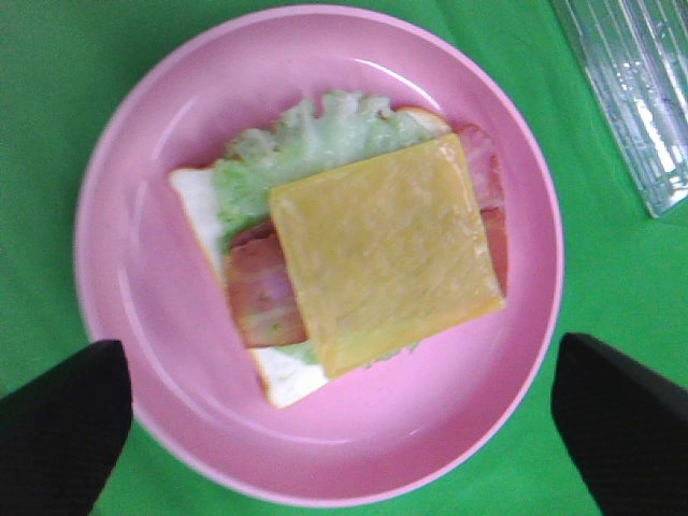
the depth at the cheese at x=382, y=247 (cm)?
About 21.7cm from the camera.
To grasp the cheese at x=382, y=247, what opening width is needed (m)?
Approximately 0.088m.
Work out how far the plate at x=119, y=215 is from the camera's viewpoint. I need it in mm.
It's about 208mm away.
